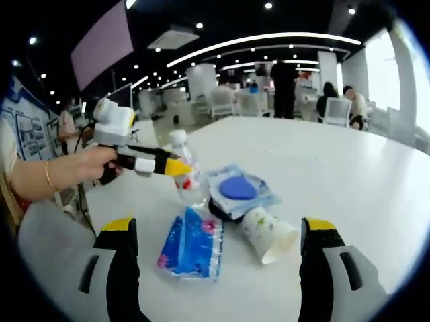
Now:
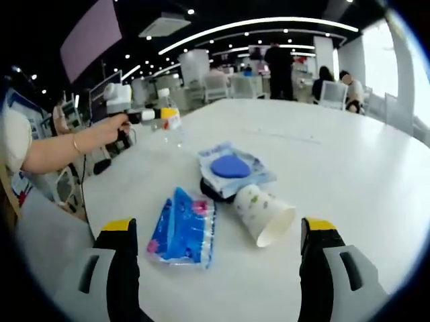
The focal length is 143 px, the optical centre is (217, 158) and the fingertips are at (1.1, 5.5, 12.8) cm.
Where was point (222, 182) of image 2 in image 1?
[231, 204]
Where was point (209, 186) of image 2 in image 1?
[218, 206]
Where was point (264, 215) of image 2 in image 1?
[269, 236]
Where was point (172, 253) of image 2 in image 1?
[182, 268]
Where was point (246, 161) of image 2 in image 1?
[253, 183]
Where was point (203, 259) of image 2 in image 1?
[212, 274]
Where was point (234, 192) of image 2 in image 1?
[242, 214]
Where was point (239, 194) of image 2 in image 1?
[247, 216]
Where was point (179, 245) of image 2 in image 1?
[188, 261]
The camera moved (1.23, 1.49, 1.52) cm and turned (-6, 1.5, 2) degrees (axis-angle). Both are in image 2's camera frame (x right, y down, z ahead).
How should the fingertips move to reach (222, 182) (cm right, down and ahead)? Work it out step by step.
In image 1: (231, 204)
Lens distortion: small
Without the rotation = (231, 204) rotated by (6, -1.5, -2) degrees = (228, 187)
Shift in x = 228 - 222 = 6 px, too small to triangulate
Depth by eye: about 25.3 cm
Right of the camera: about 0.9 cm
Down from the camera: about 4.4 cm
From the fingertips = (right, down, depth) - fingertips = (0.9, 4.4, 25.3) - (1.1, 5.5, 12.8) = (-0.2, -1.1, 12.5) cm
Between the fingers? no
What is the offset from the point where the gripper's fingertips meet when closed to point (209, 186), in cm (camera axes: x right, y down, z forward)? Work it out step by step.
In image 1: (218, 206)
Lens distortion: small
Without the rotation = (218, 206) rotated by (6, -1.5, -2) degrees = (216, 190)
Shift in x = 216 - 209 = 7 px, too small to triangulate
Depth by eye: about 25.8 cm
Right of the camera = (x - centre x) * depth / focal length = (209 - 217) * 25.8 / 143 = -1.4 cm
Down from the camera = (y - centre y) * depth / focal length = (186 - 158) * 25.8 / 143 = 5.1 cm
From the fingertips = (right, down, depth) - fingertips = (-1.4, 5.1, 25.8) - (1.1, 5.5, 12.8) = (-2.5, -0.4, 13.0) cm
Between the fingers? no
